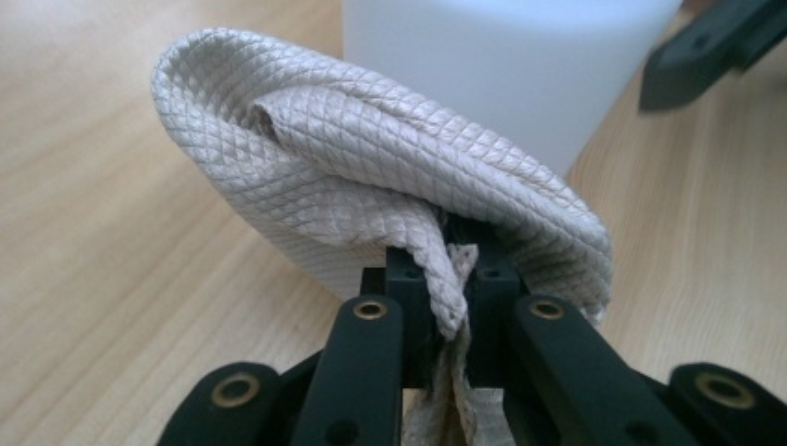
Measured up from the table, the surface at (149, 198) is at 0.000 meters.
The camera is 0.160 meters above the table.
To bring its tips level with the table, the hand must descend 0.061 meters.
